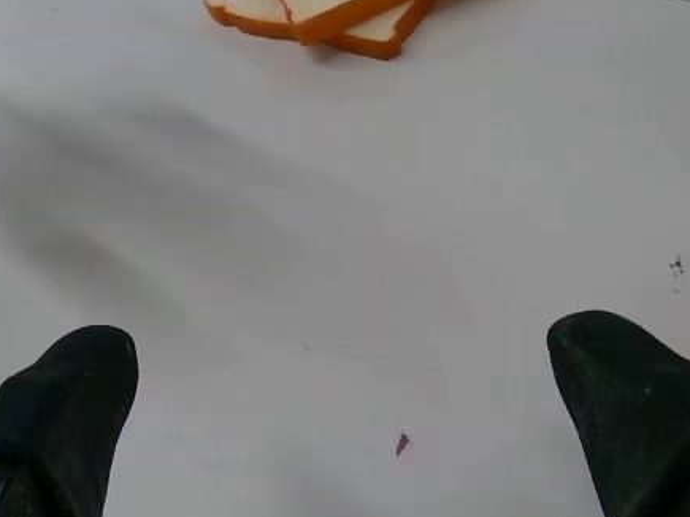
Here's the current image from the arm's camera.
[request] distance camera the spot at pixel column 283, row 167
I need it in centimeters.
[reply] Depth: 26.4 cm.
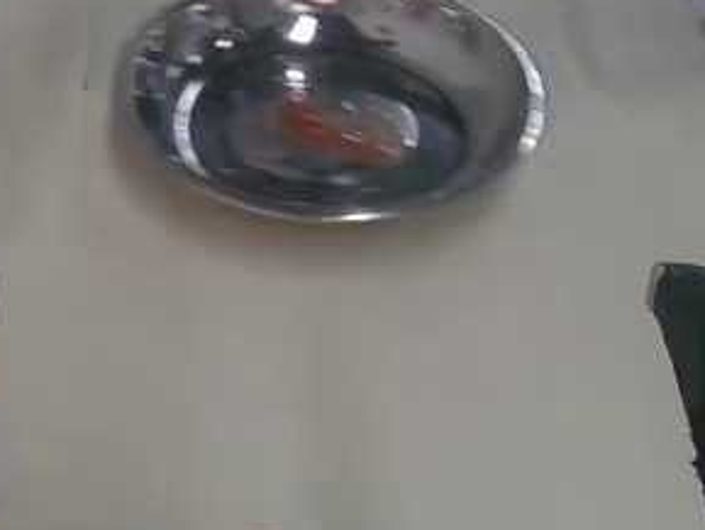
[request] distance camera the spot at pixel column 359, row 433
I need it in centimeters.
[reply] Depth: 24.8 cm.
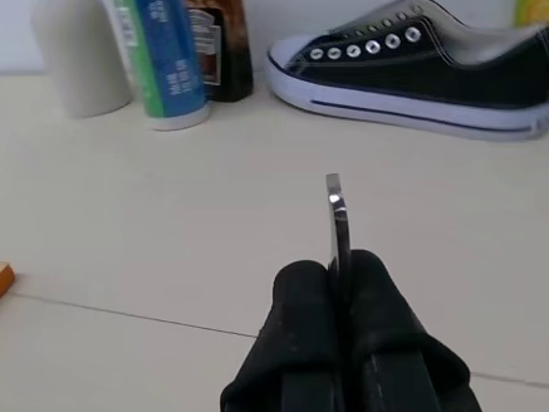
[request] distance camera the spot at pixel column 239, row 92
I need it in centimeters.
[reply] Depth: 51.5 cm.
